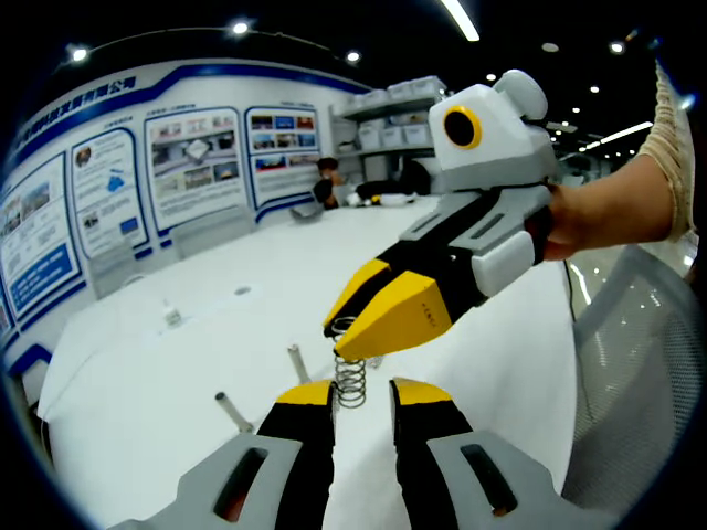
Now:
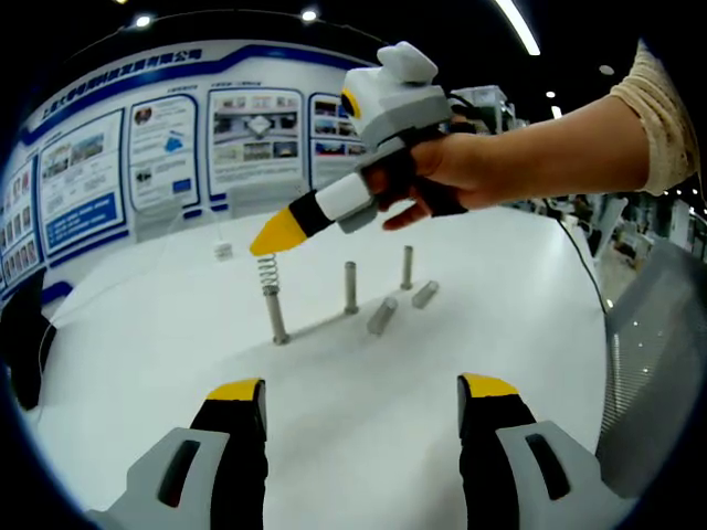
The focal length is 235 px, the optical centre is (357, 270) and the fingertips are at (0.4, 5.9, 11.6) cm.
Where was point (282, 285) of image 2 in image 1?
[230, 364]
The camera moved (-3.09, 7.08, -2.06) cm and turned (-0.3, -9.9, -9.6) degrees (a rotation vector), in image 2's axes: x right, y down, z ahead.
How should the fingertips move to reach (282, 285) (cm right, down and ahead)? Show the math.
Match in image 1: (230, 364)
Lens distortion: too large to triangulate
Depth: about 32.4 cm
Right of the camera: about -10.8 cm
Down from the camera: about 2.1 cm
From the fingertips = (right, down, depth) - fingertips = (-10.8, 2.1, 32.4) - (0.4, 5.9, 11.6) = (-11.2, -3.8, 20.8) cm
Would closing now pinch that exact spot? no
